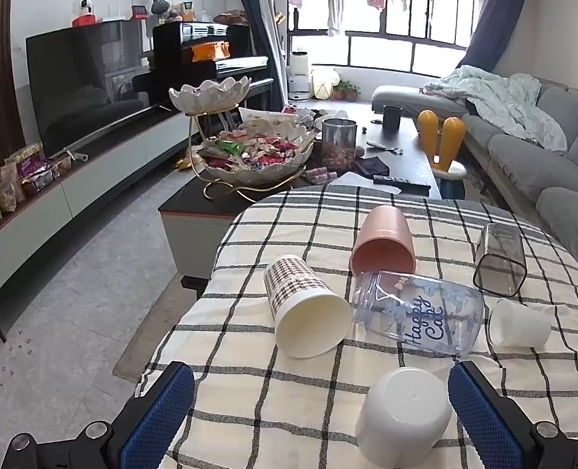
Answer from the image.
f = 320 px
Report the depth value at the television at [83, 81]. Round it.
Depth: 147 cm.

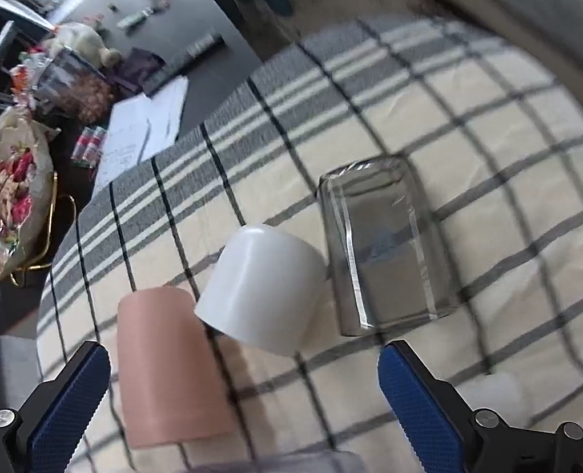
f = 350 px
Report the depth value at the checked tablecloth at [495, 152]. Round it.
Depth: 22 cm.

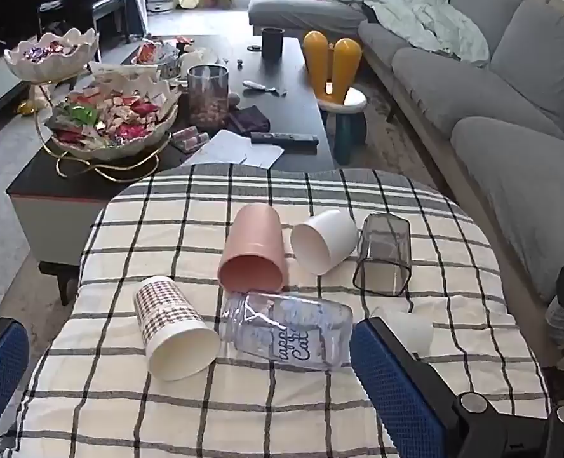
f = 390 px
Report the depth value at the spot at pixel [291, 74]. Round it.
Depth: 127 cm.

